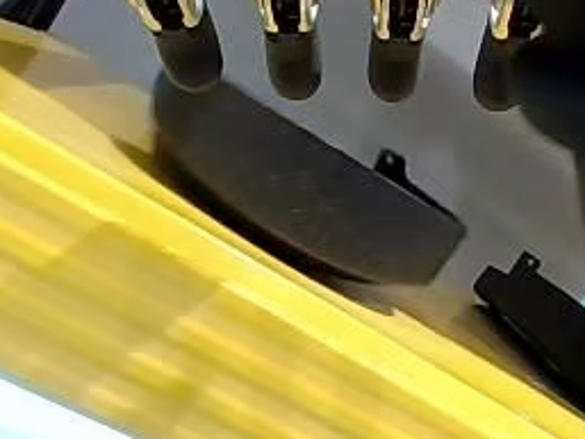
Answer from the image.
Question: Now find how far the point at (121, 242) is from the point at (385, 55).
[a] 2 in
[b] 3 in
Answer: b

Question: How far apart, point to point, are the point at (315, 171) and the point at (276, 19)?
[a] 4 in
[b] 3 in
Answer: a

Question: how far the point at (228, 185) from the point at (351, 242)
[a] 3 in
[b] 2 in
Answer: b

